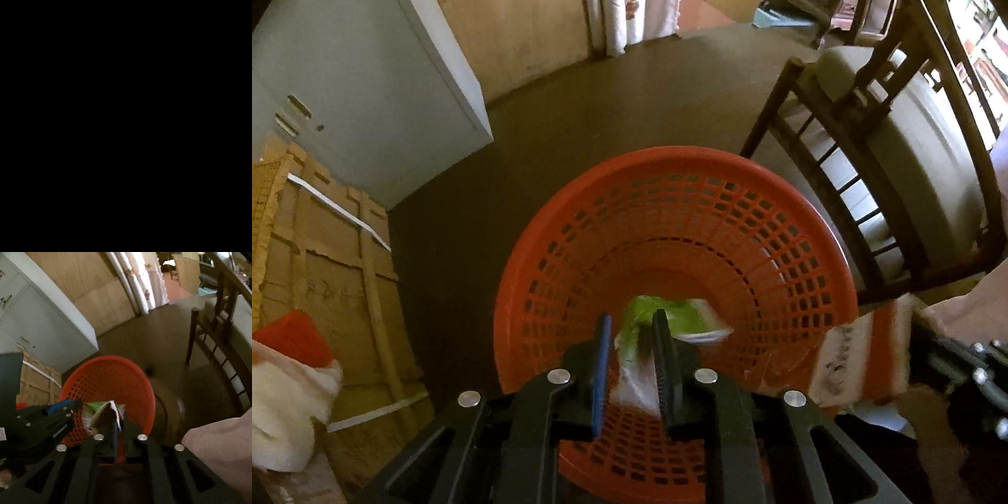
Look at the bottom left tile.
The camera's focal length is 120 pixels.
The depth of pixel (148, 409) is 7 in.
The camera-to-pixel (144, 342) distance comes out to 38 in.
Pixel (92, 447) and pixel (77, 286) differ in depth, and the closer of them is pixel (92, 447).
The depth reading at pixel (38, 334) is 26 in.
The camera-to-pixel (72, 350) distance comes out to 37 in.
